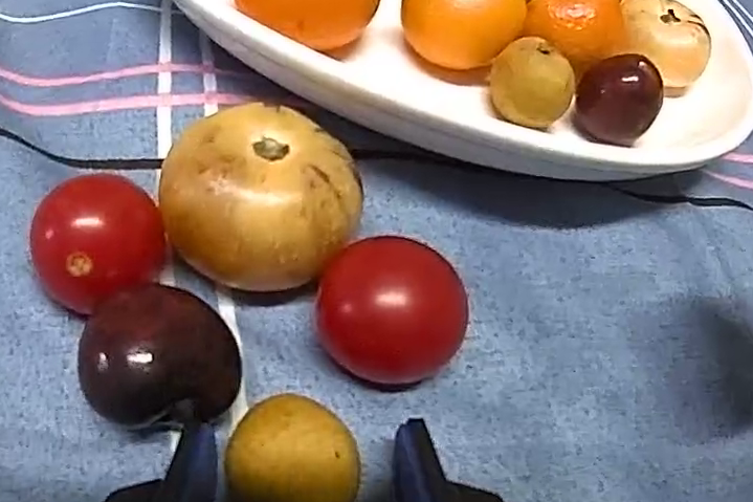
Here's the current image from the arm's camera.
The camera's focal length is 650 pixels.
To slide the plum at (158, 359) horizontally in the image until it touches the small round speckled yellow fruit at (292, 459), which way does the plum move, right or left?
right
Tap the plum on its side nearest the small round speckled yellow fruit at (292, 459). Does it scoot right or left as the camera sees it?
left
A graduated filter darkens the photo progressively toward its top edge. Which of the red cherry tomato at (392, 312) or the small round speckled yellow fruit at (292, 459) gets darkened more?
the red cherry tomato
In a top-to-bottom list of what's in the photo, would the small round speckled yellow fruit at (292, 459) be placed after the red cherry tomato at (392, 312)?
yes
